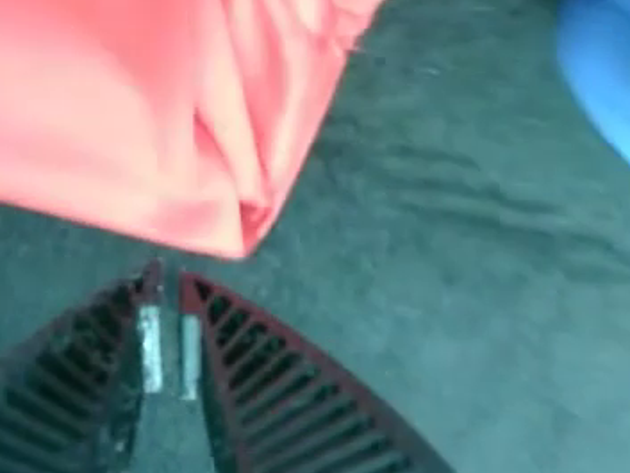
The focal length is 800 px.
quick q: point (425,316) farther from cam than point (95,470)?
yes
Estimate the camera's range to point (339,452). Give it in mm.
94mm
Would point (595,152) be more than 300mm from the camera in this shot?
no
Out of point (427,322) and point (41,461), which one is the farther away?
point (427,322)
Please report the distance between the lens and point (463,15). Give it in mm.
163mm
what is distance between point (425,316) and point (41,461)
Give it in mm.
130mm
